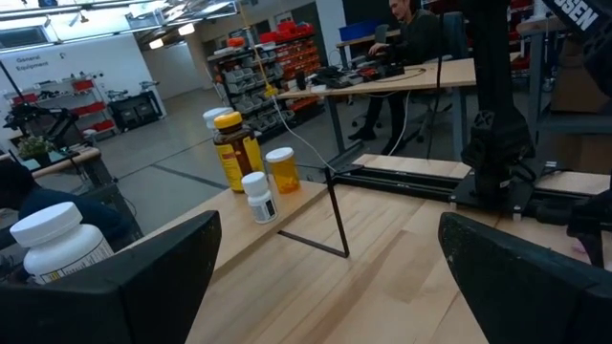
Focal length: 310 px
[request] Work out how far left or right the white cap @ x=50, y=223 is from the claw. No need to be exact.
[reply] left: 247 mm
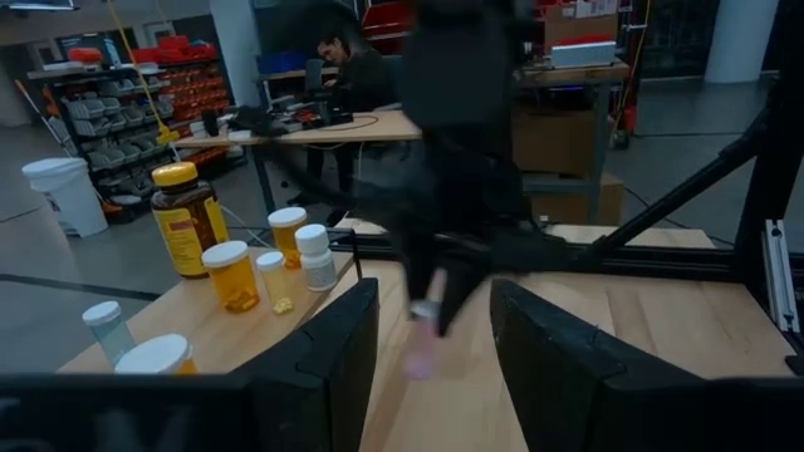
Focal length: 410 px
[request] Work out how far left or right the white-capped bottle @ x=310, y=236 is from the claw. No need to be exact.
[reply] left: 111 mm
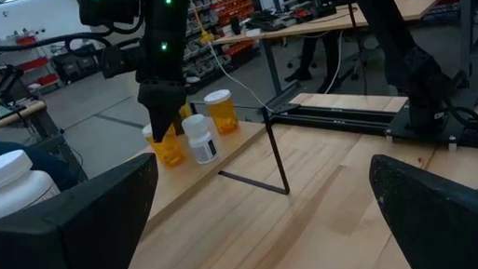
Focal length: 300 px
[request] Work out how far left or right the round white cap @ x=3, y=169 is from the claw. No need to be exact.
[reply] left: 252 mm
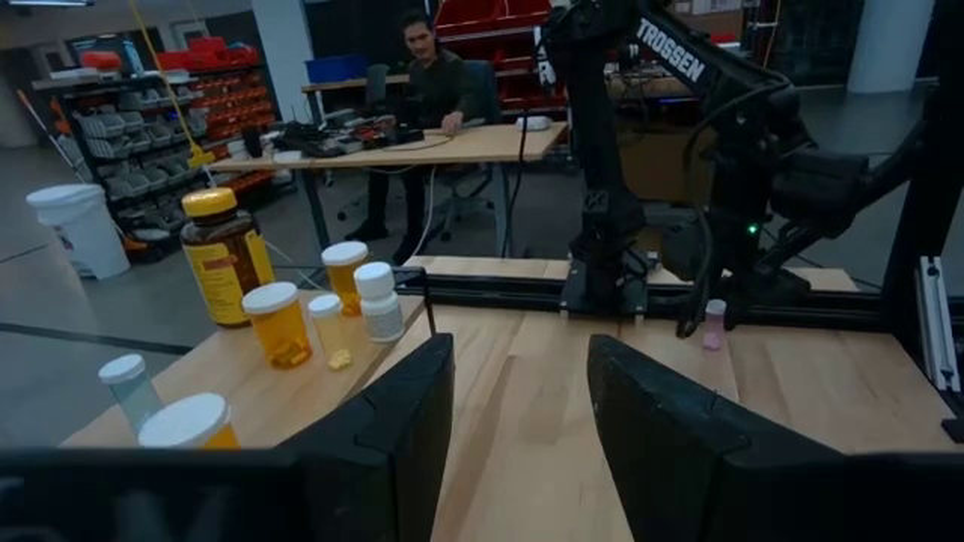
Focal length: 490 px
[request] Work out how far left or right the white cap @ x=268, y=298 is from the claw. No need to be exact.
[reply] left: 193 mm
